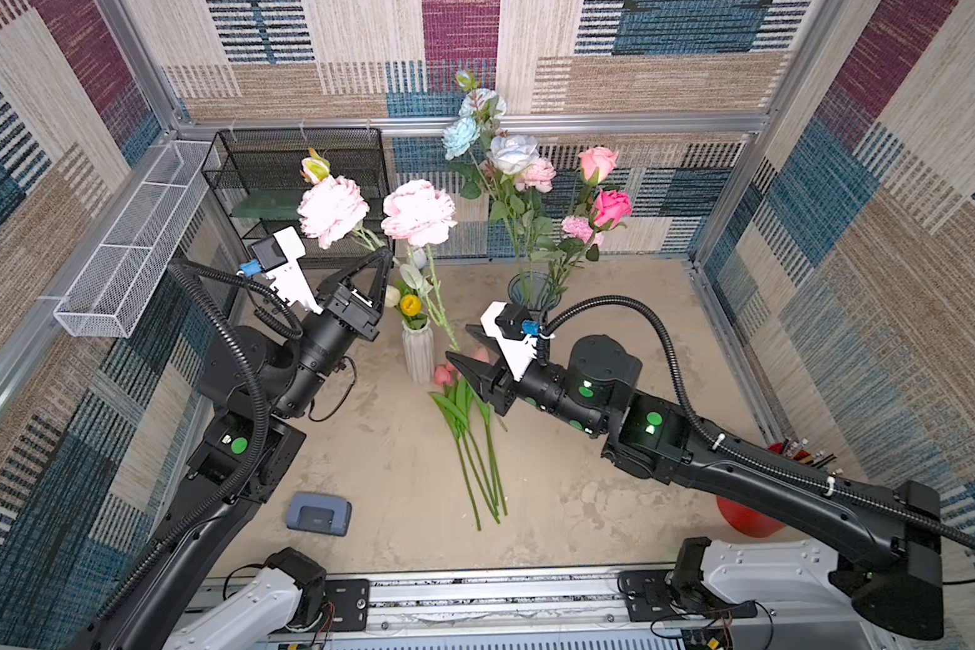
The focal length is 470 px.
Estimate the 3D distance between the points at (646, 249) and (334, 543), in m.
1.016
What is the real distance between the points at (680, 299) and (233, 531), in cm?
106.4
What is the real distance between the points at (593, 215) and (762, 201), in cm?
57.5
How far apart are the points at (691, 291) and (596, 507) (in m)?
0.611
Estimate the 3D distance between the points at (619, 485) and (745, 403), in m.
0.347
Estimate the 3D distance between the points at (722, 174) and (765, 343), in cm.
39.2
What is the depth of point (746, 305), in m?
1.091
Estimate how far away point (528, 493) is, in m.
0.862
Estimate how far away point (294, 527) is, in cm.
81.4
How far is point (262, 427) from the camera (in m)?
0.367
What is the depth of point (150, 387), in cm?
88.3
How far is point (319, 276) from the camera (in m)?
1.216
